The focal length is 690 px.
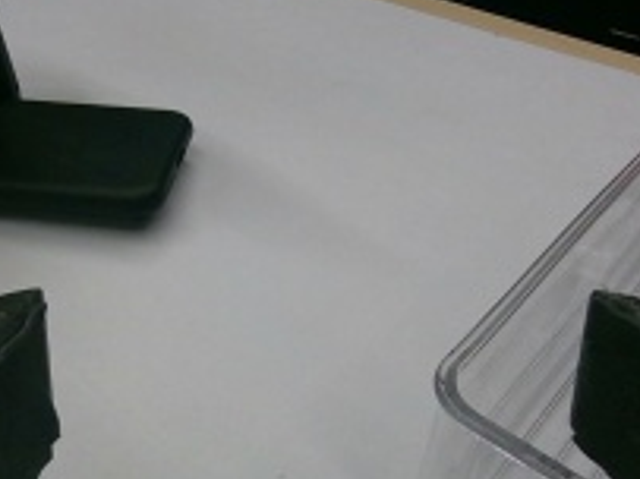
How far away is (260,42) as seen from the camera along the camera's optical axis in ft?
1.445

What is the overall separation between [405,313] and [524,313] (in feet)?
0.320

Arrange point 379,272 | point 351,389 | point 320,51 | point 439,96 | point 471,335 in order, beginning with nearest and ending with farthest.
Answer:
point 471,335, point 351,389, point 379,272, point 439,96, point 320,51

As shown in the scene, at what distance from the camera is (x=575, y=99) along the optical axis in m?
0.402

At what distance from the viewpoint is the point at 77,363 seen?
21.0 centimetres

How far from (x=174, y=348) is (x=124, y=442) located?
0.040m

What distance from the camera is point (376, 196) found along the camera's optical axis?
0.305 m

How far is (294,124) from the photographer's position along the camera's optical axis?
1.159 feet

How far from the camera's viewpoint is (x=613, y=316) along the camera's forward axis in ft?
0.306

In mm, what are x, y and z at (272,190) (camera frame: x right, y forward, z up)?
(-21, 303, 21)

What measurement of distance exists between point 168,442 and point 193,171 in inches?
5.90

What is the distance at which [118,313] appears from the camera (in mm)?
231

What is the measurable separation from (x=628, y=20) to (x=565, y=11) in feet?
0.547

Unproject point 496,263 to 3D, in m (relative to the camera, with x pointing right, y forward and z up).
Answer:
(0.068, 0.274, -0.009)

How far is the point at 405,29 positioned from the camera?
474 mm

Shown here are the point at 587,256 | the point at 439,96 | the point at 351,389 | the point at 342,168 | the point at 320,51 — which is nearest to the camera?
the point at 587,256

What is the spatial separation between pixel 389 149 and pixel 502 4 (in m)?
1.899

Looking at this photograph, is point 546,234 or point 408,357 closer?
point 408,357

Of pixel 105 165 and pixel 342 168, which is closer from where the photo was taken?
pixel 105 165

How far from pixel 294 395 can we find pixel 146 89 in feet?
0.746

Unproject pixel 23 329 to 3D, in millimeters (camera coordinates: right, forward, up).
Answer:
(-36, 80, -11)

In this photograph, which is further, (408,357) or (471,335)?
(408,357)

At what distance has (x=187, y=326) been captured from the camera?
22.9cm
